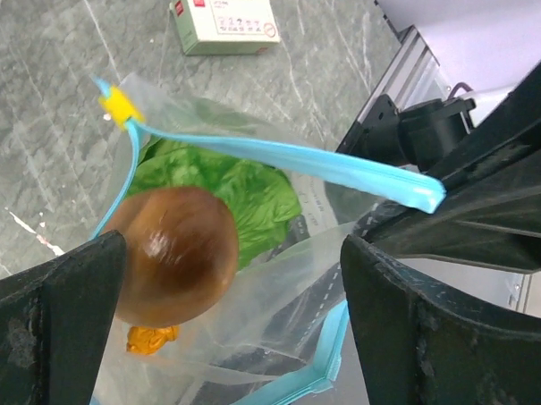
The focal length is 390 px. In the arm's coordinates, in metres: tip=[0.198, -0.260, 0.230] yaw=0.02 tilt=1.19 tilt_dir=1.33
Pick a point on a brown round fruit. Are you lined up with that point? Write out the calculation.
Brown round fruit: pixel (173, 248)
Spot straight below the gripper: (199, 243)
Offset right in the picture ≈ -0.012 m
Offset up in the picture ≈ -0.004 m
Picture right, in the arm's axes = (cos(yaw), sin(yaw)) = (cos(0.02), sin(0.02)) = (1.000, 0.020)
Picture up, in the arm's axes = (-sin(yaw), cos(yaw)) = (-0.020, 1.000)
Move = offset right · picture right + offset up · picture up = -0.012 · (1.000, 0.020) + (-0.004) · (-0.020, 1.000) = (-0.012, -0.004) m
New position = tip + move = (0.198, -0.260) + (-0.012, -0.004) = (0.186, -0.264) m
Distance to move = √((-0.012)² + (-0.004)²) = 0.013 m
Lined up (within 0.02 m)? 0.013 < 0.02, so yes
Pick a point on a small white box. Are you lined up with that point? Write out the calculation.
Small white box: pixel (224, 21)
Spot straight below the gripper: (199, 243)
Offset right in the picture ≈ 0.094 m
Offset up in the picture ≈ 0.248 m
Picture right, in the arm's axes = (cos(yaw), sin(yaw)) = (cos(0.02), sin(0.02)) = (1.000, 0.020)
Picture up, in the arm's axes = (-sin(yaw), cos(yaw)) = (-0.020, 1.000)
Move = offset right · picture right + offset up · picture up = 0.094 · (1.000, 0.020) + 0.248 · (-0.020, 1.000) = (0.089, 0.250) m
New position = tip + move = (0.198, -0.260) + (0.089, 0.250) = (0.287, -0.010) m
Distance to move = √(0.089² + 0.250²) = 0.265 m
Lined up (within 0.02 m)? 0.265 ≥ 0.02, so no
